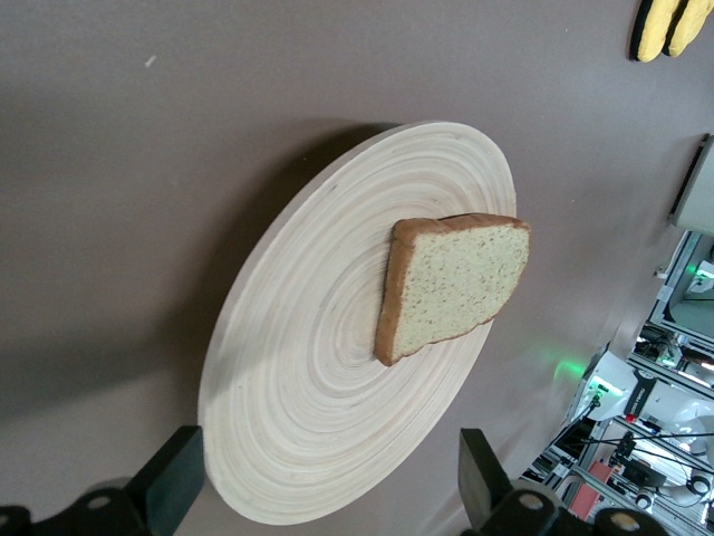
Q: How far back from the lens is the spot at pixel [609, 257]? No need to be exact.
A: The depth of the spot at pixel [609, 257] is 87 cm.
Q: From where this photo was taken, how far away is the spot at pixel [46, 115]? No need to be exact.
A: From where the picture was taken, the spot at pixel [46, 115] is about 15 cm away.
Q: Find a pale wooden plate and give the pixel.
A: [301, 402]
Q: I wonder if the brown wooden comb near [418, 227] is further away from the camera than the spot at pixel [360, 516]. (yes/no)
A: I don't see a brown wooden comb.
